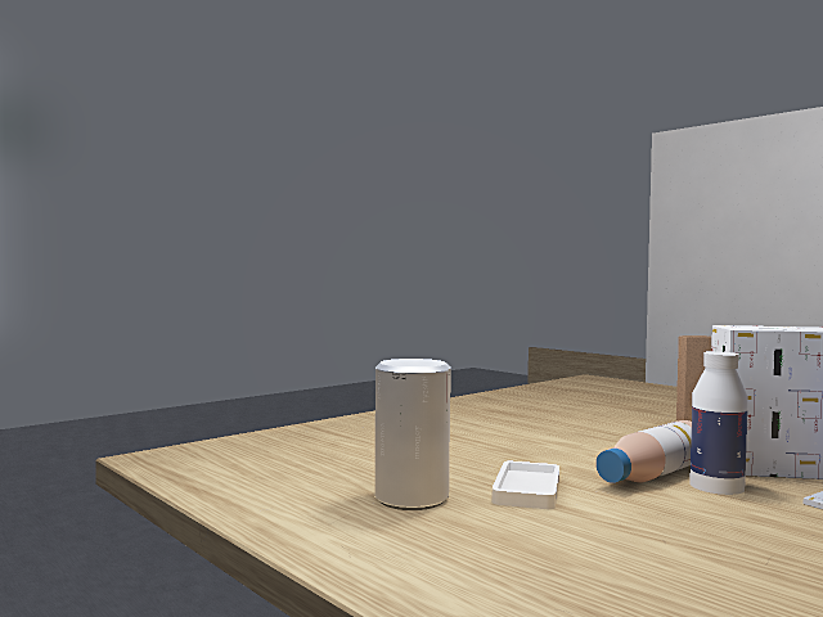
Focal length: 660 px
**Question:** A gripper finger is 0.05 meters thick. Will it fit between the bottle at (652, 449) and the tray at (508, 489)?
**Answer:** No

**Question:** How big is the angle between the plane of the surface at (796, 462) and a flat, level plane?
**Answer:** About 90°

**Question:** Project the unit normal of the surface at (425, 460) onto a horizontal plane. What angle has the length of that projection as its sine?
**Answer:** About 90°

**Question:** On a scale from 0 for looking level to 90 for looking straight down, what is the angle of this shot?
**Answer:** About 3°

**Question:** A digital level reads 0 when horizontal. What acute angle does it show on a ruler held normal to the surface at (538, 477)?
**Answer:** About 88°

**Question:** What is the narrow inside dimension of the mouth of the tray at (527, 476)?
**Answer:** About 0.05 meters

